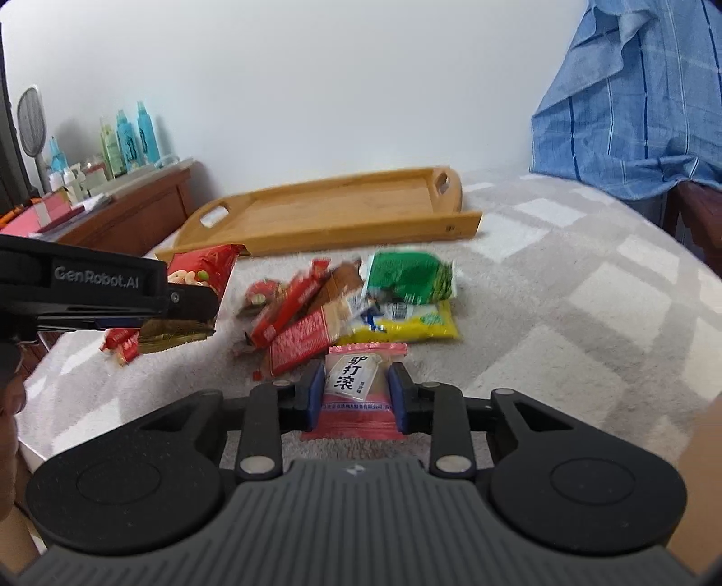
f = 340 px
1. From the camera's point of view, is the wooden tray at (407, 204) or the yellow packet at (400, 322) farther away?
wooden tray
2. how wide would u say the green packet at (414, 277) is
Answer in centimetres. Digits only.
3.6
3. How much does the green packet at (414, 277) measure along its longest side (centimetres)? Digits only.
5.9
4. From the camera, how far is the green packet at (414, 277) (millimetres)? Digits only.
218
